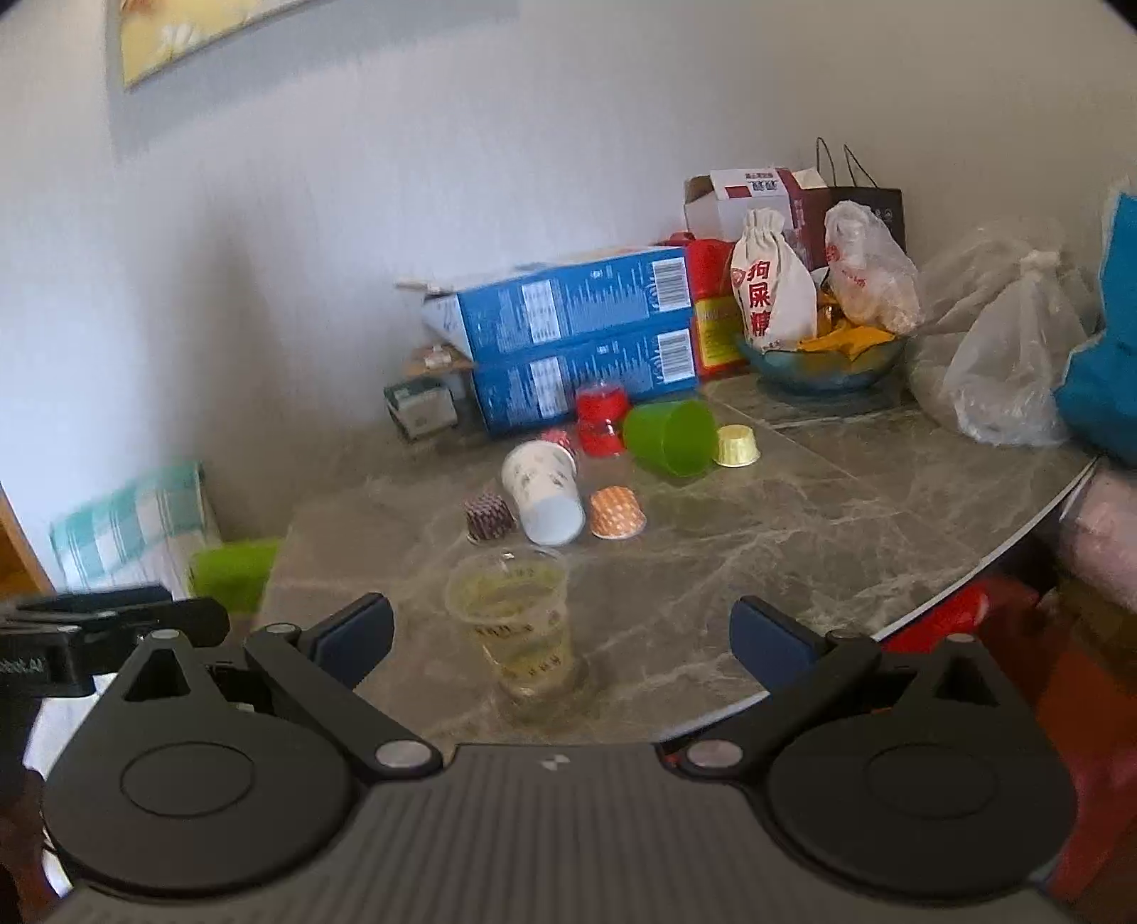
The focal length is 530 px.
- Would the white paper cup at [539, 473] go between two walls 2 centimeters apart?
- No.
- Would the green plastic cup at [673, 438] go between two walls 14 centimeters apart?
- Yes.
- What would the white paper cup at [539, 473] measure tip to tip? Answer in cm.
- 10 centimeters.
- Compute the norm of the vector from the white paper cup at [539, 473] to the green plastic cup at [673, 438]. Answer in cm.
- 14 centimeters.
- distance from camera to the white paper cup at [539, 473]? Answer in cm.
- 46 centimeters.
